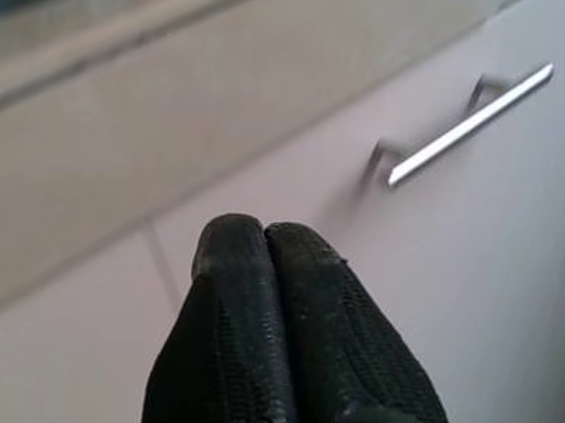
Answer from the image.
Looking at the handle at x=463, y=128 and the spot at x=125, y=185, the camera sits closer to the spot at x=125, y=185.
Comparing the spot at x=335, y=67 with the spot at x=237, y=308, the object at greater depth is the spot at x=335, y=67.
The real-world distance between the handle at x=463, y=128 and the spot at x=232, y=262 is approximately 11 inches.
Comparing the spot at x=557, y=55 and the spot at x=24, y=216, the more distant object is the spot at x=557, y=55.
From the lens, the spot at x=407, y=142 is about 14 inches away.
